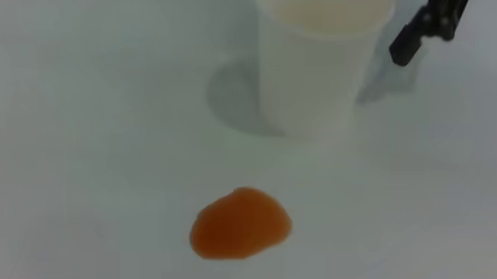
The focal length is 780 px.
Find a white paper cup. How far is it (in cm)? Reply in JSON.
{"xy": [326, 9], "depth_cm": 44.4}
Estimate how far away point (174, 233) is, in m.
0.40
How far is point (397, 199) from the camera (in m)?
0.42
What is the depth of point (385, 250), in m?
0.39
